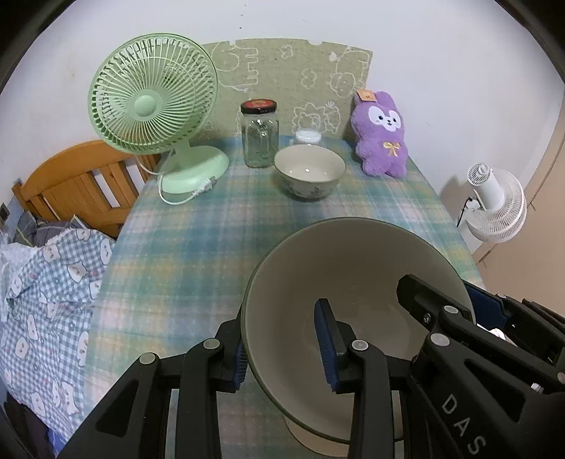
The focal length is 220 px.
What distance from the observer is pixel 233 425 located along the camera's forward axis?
0.594 ft

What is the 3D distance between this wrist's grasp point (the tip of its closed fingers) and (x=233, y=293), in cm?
16.9

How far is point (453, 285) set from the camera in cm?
10.1

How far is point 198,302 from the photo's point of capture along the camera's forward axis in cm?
27.2

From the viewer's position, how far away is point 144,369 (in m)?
0.055

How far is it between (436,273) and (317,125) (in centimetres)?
51.6

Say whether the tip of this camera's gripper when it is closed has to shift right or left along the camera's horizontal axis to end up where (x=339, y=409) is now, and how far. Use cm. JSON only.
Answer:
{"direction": "right", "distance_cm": 2.7}

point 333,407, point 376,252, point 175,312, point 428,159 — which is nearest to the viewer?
point 333,407

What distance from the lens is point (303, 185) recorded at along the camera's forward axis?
1.075ft

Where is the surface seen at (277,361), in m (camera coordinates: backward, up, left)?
(-0.086, -0.050, 0.003)

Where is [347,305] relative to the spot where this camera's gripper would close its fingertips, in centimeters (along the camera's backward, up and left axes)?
(-0.9, -0.6, -4.3)

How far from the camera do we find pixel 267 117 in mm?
363

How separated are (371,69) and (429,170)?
1.388ft

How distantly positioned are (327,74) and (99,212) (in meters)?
0.902

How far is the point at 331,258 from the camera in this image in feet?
0.423

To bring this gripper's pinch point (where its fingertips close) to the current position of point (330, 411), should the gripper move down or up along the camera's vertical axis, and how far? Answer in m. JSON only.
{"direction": "down", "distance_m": 0.041}

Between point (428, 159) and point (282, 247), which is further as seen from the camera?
point (428, 159)

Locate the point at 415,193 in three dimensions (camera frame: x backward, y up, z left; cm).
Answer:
(-42.8, 12.2, -30.2)

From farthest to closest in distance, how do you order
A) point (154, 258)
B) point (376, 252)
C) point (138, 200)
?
1. point (138, 200)
2. point (154, 258)
3. point (376, 252)

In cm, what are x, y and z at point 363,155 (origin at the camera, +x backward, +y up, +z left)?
(-44.1, 20.7, -17.8)

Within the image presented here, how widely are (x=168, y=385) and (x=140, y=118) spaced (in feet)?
1.081

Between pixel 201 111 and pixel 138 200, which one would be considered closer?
pixel 201 111

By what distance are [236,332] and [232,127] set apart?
21.50 inches

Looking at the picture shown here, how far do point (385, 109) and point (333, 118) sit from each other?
144 mm

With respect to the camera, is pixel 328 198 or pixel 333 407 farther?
pixel 328 198

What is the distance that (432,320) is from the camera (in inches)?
2.93

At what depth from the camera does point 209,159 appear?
44.0 cm
